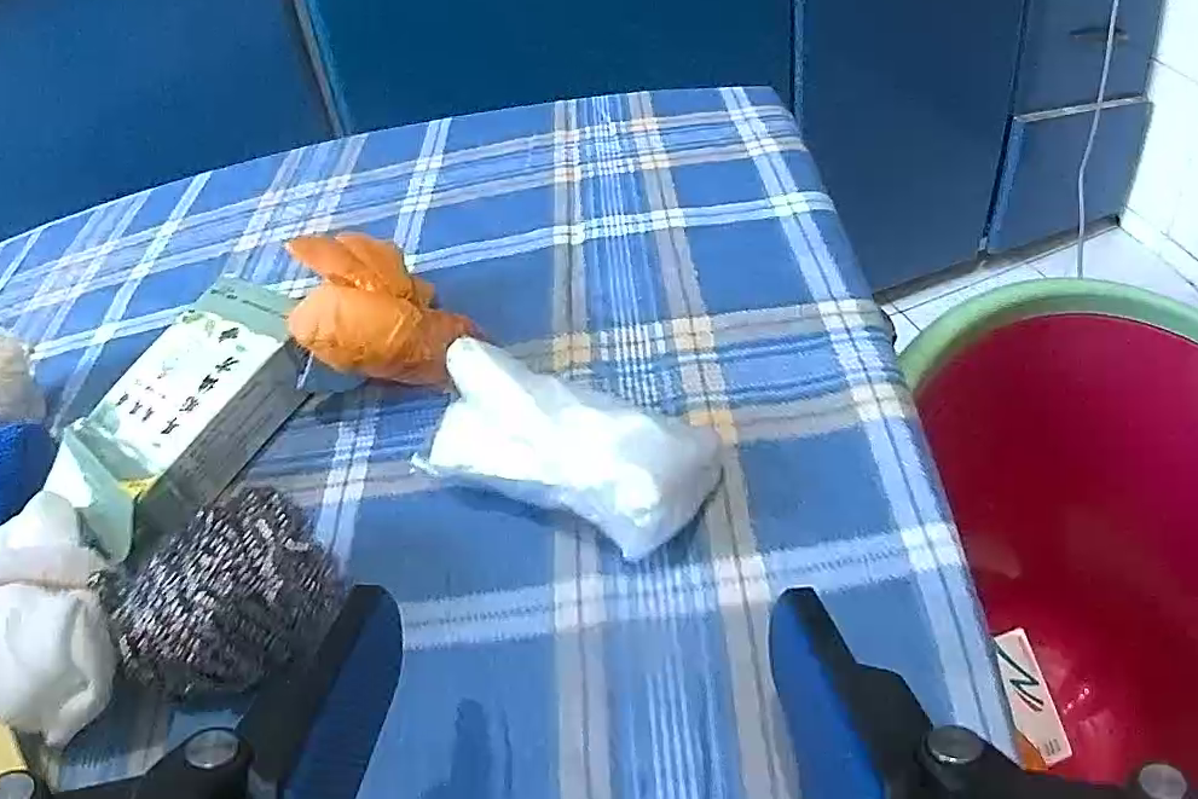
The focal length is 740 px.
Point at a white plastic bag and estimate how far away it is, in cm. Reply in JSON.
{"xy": [637, 474], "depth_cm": 15.9}
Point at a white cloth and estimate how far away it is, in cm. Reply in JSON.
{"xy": [40, 654], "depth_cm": 12.9}
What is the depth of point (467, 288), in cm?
26.0
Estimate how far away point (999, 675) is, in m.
0.14
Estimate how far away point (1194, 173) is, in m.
0.90
